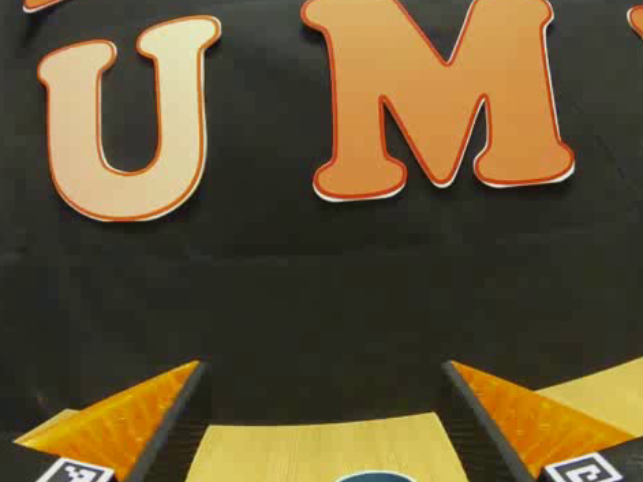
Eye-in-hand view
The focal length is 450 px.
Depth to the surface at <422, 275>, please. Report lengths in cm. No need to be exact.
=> It's roughly 58 centimeters from the lens.
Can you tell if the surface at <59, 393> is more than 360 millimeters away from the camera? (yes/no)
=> Yes
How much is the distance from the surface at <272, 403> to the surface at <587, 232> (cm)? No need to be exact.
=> My estimate is 55 centimeters.
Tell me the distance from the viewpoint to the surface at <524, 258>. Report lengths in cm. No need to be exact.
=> 58 centimeters, roughly.
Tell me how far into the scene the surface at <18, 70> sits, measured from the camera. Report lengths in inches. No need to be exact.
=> About 21 inches from the camera.
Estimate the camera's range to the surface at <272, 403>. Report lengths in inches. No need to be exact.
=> 25 inches from the camera.
